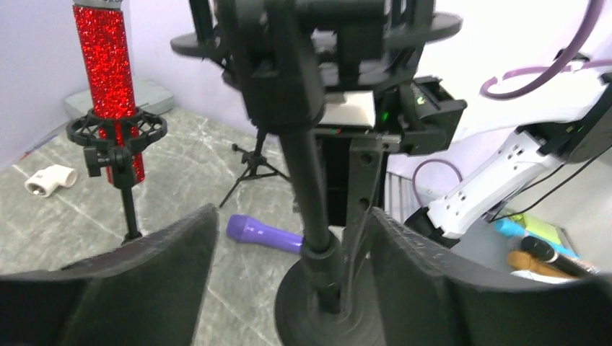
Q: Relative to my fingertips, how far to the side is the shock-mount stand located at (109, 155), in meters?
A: left 0.164m
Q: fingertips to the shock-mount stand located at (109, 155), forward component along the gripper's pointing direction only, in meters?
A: 0.099m
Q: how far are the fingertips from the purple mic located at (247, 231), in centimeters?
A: 41.9cm
